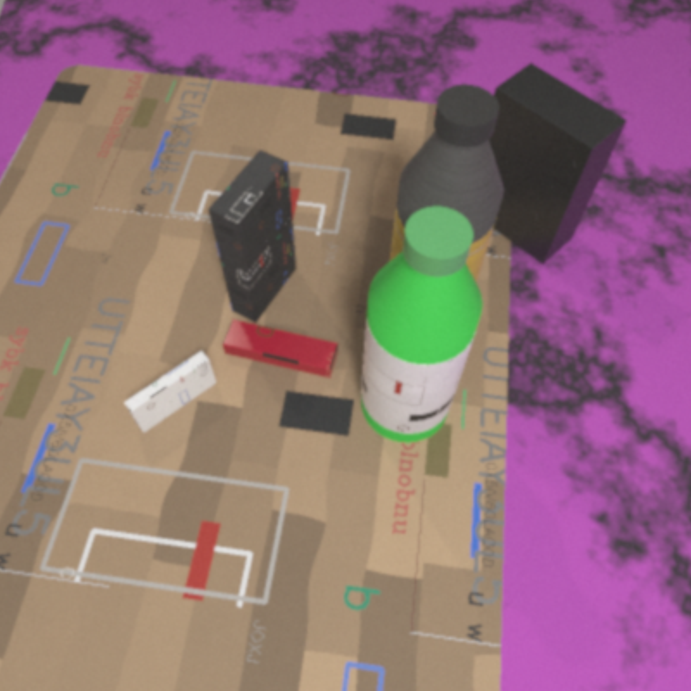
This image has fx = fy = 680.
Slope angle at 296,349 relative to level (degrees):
1
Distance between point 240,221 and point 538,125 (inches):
8
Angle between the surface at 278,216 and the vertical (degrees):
0
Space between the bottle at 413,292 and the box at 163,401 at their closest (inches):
4
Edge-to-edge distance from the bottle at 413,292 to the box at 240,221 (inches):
3
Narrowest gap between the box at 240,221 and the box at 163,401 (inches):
2
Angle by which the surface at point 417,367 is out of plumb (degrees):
0
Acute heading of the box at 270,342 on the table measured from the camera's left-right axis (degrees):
14
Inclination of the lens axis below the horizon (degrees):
59
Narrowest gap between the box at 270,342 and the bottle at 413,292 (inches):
1
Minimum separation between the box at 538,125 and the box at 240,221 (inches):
6
